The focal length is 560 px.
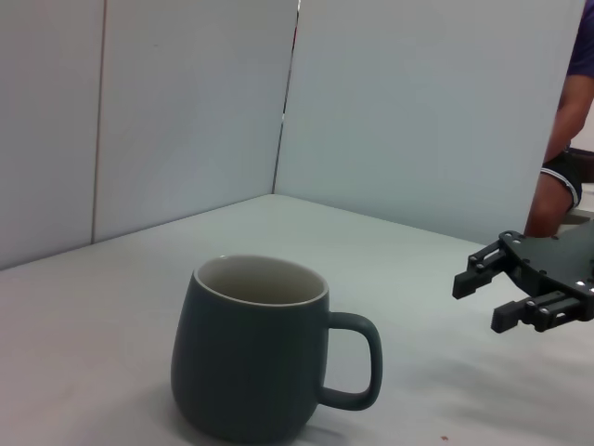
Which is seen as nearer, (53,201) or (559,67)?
(53,201)

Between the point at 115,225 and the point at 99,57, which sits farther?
the point at 115,225

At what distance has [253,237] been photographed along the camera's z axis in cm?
69.3

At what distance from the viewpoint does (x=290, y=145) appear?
0.924 meters

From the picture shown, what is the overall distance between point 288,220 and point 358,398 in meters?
0.477

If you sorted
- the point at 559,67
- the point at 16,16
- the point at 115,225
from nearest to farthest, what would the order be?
the point at 16,16, the point at 115,225, the point at 559,67

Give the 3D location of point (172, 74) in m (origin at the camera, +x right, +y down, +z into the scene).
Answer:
(-0.131, -0.167, 0.629)

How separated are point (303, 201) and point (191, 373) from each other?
0.625 m

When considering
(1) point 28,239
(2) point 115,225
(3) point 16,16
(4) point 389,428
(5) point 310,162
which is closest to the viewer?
(4) point 389,428

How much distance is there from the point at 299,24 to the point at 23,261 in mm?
557

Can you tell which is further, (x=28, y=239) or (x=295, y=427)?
(x=28, y=239)

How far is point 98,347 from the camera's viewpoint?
39.8 cm

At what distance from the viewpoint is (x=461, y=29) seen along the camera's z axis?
791mm

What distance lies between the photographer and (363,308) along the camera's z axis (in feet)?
1.727

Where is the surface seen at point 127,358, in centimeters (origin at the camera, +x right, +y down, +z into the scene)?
(-11.1, 9.1, 38.9)

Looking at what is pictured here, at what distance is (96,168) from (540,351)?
17.67 inches

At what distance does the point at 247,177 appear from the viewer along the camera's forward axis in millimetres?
848

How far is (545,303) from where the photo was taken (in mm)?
352

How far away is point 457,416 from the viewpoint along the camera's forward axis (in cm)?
37.7

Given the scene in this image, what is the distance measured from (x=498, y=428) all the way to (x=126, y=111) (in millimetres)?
445

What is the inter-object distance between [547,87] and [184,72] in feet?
1.581

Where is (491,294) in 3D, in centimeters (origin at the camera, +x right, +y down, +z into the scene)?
(21.8, 7.5, 61.9)

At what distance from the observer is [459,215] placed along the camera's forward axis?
847 millimetres
